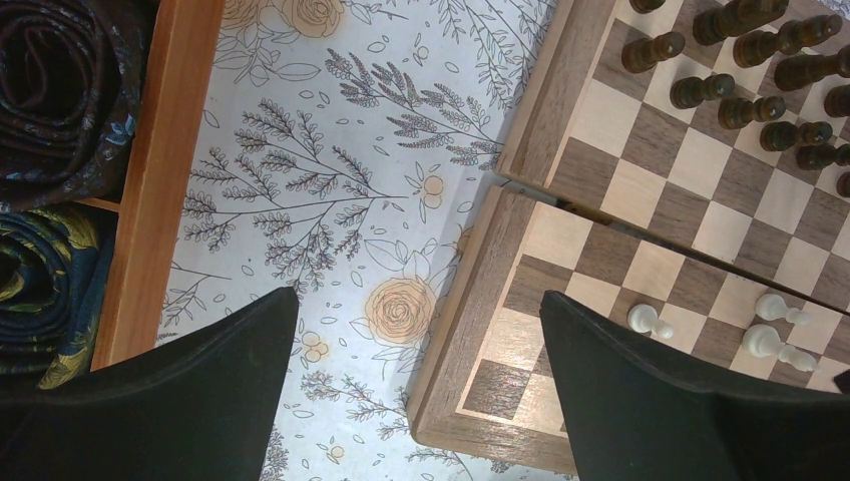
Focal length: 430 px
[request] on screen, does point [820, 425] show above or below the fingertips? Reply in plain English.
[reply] In the 2D image, point [820, 425] is below the fingertips.
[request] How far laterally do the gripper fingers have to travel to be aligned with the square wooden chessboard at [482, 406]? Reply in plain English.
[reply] My estimate is 3.2 centimetres right.
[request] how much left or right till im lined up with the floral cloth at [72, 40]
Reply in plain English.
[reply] Roughly 13.3 centimetres left.
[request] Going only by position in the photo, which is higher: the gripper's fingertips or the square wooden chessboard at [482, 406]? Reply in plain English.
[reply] In the photo, the gripper's fingertips appear higher than the square wooden chessboard at [482, 406].
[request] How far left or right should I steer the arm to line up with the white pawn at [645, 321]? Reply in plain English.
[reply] It's 12.0 centimetres right.
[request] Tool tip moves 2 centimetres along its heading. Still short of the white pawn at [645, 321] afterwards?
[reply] yes
